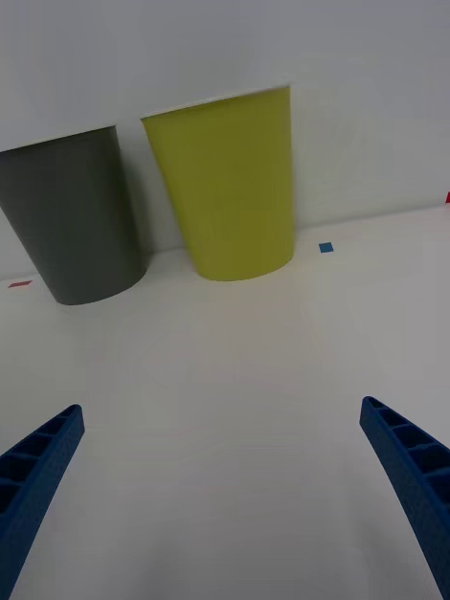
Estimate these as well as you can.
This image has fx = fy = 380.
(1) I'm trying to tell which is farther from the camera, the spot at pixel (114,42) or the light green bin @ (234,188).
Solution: The spot at pixel (114,42) lies farther out.
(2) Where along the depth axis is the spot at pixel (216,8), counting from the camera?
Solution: The camera is 514 mm from the spot at pixel (216,8).
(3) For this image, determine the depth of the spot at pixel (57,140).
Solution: 451 mm.
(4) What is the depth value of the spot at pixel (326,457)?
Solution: It's about 255 mm away.
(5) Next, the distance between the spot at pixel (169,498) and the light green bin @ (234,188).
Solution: approx 345 mm
